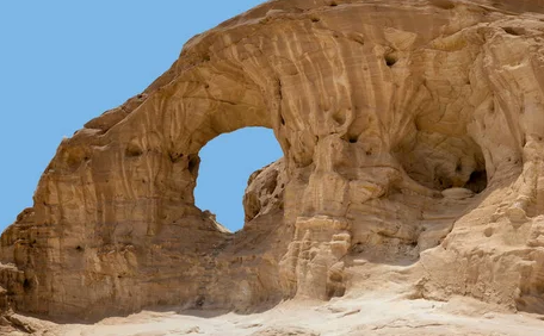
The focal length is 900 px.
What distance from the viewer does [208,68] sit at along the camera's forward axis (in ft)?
52.9

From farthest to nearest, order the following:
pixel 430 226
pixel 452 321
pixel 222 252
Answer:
1. pixel 222 252
2. pixel 430 226
3. pixel 452 321

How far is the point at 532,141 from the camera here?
12.0 meters

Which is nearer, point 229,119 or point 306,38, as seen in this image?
point 306,38

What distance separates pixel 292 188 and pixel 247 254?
154 centimetres

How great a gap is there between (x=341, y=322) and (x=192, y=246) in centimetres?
539

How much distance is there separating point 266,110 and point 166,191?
238 cm

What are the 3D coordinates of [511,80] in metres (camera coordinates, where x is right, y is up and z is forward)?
(3.35, 1.23, 12.62)

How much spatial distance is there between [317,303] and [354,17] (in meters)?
4.49

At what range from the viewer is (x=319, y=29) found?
568 inches

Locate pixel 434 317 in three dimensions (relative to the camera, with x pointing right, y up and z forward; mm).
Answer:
(1945, -1788, 10816)

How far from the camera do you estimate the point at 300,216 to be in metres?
14.0

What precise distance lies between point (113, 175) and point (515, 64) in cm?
764

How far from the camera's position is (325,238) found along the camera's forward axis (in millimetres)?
13534

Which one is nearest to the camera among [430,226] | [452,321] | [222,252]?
[452,321]

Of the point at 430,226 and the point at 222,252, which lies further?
the point at 222,252

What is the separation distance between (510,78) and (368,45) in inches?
96.6

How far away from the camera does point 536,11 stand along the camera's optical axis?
13422 millimetres

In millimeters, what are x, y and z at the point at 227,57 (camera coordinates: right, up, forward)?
(-780, 1923, 15746)

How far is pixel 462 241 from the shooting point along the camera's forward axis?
40.3 feet

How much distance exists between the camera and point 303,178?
1459 centimetres

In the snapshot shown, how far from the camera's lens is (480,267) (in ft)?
38.6

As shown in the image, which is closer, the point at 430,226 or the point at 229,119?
the point at 430,226
